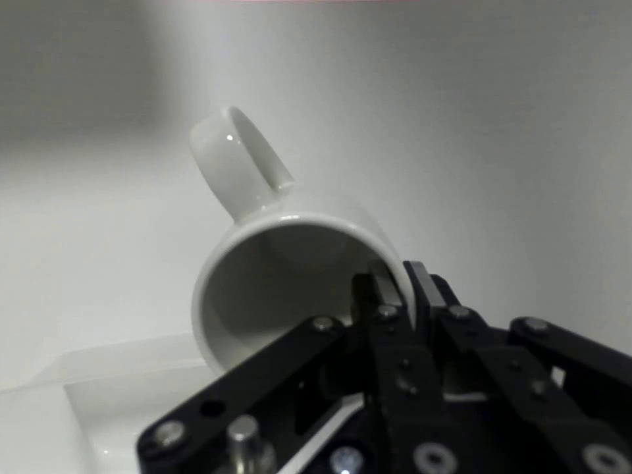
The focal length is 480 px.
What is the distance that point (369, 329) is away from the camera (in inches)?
4.75

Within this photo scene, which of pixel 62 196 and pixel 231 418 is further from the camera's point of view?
pixel 62 196

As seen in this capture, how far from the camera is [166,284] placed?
0.290 m

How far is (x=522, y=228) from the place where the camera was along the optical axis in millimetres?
279

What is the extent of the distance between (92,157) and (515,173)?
0.763 ft

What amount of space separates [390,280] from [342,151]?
0.406 feet

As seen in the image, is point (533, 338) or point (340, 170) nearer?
point (533, 338)

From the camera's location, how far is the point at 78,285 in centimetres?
29.0

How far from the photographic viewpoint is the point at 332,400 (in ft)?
0.406

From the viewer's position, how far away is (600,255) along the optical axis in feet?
0.935

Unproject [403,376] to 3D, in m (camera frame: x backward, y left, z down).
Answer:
(-0.095, -0.017, 0.028)

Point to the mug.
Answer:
(282,282)

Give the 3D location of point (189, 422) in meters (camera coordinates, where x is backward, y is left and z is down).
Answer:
(-0.090, 0.023, 0.035)

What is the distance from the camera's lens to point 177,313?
298mm

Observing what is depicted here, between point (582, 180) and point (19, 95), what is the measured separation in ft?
1.005

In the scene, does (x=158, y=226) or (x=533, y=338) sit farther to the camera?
(x=158, y=226)

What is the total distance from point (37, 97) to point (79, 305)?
123 mm

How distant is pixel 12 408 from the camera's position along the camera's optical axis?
31.1 centimetres

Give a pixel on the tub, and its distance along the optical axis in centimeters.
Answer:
[37,417], 31.0 centimeters
